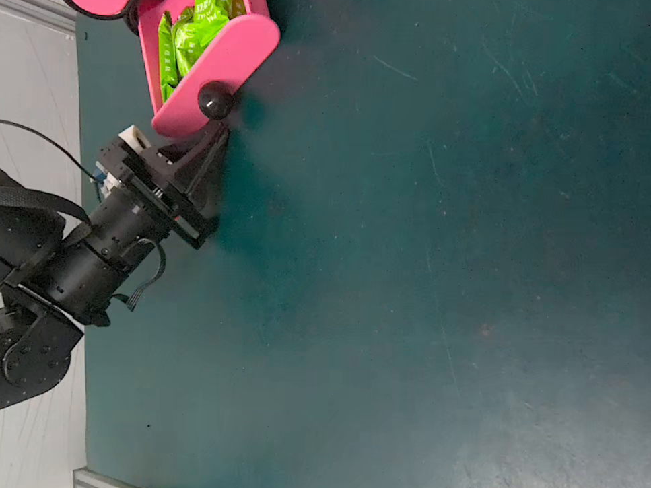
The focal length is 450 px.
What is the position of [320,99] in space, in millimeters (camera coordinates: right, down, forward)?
(-3, -102, 359)

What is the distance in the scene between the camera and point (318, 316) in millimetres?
343

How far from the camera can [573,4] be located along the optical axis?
0.236 meters

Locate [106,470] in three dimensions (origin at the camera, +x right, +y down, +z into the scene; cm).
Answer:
(-31.3, 30.5, 63.4)

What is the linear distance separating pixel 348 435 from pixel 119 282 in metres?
0.235

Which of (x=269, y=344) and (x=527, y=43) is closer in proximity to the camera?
(x=527, y=43)

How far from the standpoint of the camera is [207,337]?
0.454 metres

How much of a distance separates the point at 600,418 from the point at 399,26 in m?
0.249

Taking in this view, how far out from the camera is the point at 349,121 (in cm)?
33.6

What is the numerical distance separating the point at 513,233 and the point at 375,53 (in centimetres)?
15.6

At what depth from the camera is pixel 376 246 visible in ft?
1.015

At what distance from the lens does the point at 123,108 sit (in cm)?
65.6

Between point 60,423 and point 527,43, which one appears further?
point 60,423

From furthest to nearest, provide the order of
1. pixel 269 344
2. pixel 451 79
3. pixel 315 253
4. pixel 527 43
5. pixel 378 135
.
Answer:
pixel 269 344
pixel 315 253
pixel 378 135
pixel 451 79
pixel 527 43

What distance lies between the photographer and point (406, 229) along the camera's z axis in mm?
294

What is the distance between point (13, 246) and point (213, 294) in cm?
16.7

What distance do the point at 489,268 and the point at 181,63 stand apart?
35.2cm

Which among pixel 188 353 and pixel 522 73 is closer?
pixel 522 73

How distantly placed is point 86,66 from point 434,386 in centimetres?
77.2

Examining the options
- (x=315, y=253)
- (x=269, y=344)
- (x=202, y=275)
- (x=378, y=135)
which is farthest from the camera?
(x=202, y=275)

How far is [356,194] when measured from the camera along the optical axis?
0.326 metres

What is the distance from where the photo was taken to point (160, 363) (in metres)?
0.522

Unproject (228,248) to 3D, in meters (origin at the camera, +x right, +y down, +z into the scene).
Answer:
(-0.091, 0.005, 0.437)
